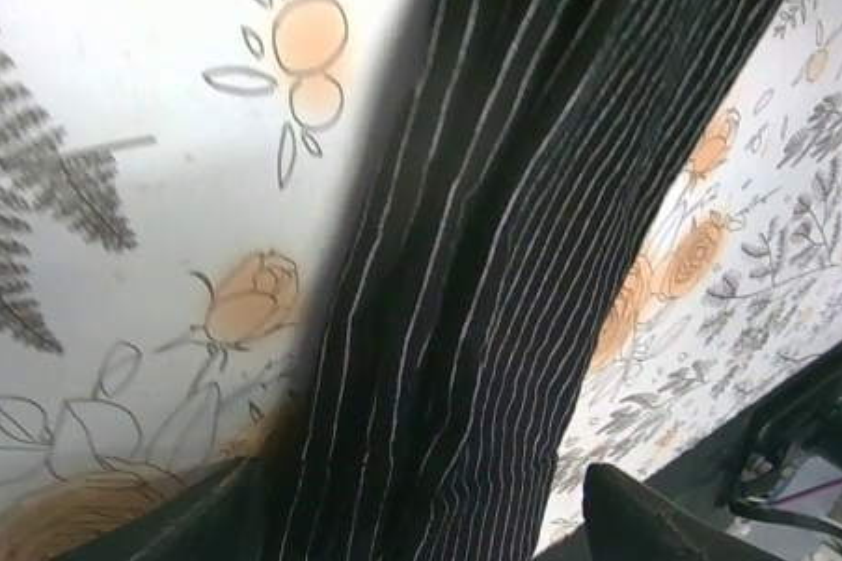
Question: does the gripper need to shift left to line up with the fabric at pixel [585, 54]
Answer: no

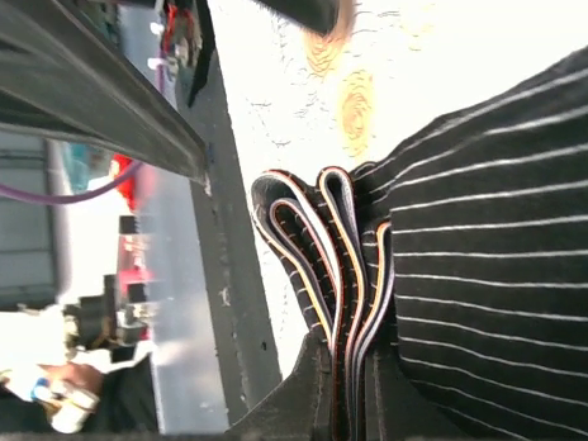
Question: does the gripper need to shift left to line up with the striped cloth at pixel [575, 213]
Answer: no

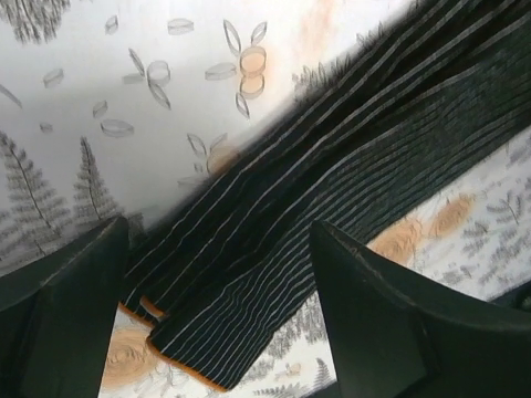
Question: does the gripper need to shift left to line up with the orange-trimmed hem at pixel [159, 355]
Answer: yes

